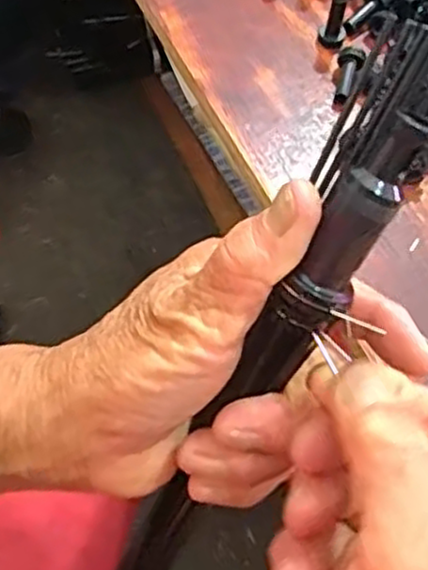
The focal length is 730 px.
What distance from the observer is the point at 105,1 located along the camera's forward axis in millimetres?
1315

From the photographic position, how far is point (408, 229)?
403mm

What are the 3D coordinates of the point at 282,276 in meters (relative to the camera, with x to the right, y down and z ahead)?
(0.021, -0.003, 0.225)

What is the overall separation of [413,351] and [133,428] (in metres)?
0.095

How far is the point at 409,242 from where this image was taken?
0.401 m

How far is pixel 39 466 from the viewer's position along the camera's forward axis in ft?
0.859

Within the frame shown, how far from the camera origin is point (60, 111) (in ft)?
4.483

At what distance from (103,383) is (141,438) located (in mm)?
24

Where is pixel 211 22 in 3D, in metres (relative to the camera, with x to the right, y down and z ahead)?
(-0.002, -0.180, 0.480)

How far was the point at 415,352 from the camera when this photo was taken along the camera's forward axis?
25.1cm

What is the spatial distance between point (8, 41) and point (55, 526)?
2.374 feet

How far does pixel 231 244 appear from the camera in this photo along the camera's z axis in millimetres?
229

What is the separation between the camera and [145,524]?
0.310 meters

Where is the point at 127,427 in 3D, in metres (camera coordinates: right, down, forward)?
(-0.028, 0.045, 0.249)

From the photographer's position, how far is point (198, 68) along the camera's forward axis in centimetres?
45.9
